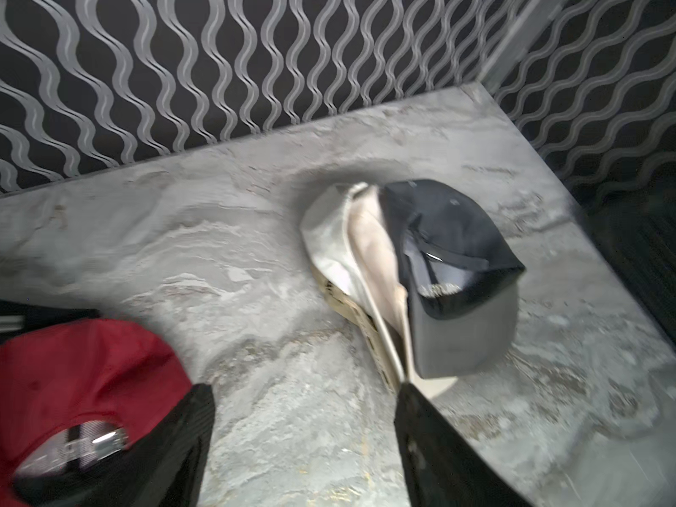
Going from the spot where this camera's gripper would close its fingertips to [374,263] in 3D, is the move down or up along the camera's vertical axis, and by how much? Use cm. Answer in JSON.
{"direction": "up", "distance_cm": 3.8}

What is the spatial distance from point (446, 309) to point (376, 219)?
0.15 meters

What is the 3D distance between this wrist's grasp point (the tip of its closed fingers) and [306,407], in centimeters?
29.2

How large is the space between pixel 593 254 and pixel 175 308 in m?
0.69

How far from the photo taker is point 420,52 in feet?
1.77

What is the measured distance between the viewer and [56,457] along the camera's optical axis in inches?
9.59

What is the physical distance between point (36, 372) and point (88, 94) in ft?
1.03

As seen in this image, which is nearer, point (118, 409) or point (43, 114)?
point (118, 409)

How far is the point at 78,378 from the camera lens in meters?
0.25

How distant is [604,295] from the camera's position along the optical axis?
52.8 cm

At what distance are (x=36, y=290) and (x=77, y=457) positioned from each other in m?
0.20

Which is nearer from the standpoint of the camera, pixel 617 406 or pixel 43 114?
pixel 43 114

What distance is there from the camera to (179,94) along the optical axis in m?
0.37

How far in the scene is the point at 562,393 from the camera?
17.59 inches

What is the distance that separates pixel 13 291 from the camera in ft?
1.03

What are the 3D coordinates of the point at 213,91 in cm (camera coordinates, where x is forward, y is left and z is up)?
(39.2, 18.6, 22.6)

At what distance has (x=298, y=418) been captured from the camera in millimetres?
350

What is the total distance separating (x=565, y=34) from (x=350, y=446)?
2.522ft

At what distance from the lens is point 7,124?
1.007 ft

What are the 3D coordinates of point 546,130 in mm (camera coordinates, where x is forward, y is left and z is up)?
(657, -443, 251)

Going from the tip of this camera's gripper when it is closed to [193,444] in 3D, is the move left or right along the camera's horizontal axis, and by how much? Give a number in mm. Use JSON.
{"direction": "left", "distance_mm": 31}

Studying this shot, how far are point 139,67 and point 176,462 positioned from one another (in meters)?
0.43

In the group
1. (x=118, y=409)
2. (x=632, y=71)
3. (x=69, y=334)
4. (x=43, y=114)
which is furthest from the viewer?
(x=632, y=71)

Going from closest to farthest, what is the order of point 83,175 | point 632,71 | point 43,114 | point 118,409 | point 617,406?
point 118,409 < point 43,114 < point 83,175 < point 617,406 < point 632,71

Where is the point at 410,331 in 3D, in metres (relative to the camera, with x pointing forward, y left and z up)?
(0.328, -0.078, -0.080)

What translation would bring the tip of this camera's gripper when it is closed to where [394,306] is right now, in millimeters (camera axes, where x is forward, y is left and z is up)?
(202, -67, -3)

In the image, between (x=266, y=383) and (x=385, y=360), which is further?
(x=266, y=383)
